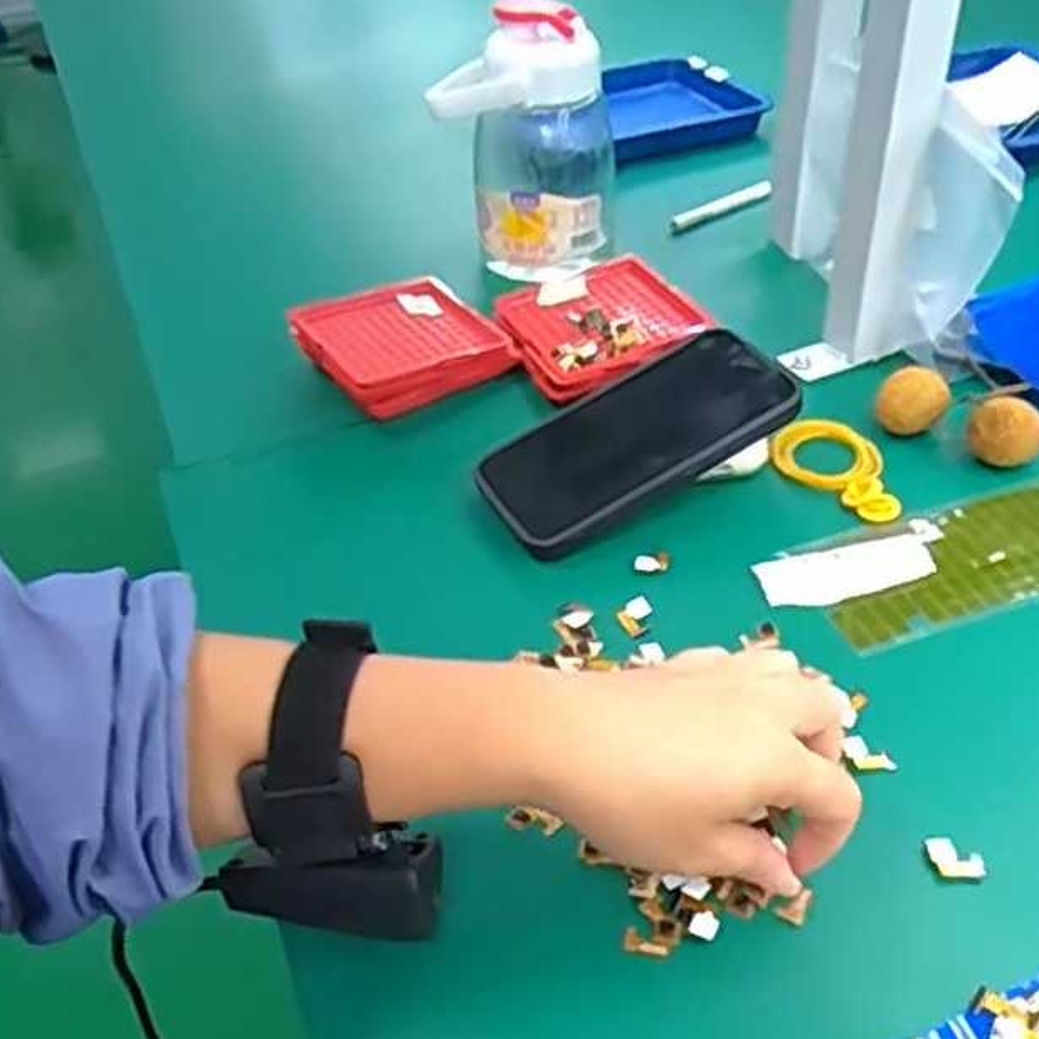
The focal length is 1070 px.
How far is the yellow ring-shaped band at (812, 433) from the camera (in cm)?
56.3
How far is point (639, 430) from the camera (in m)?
0.533
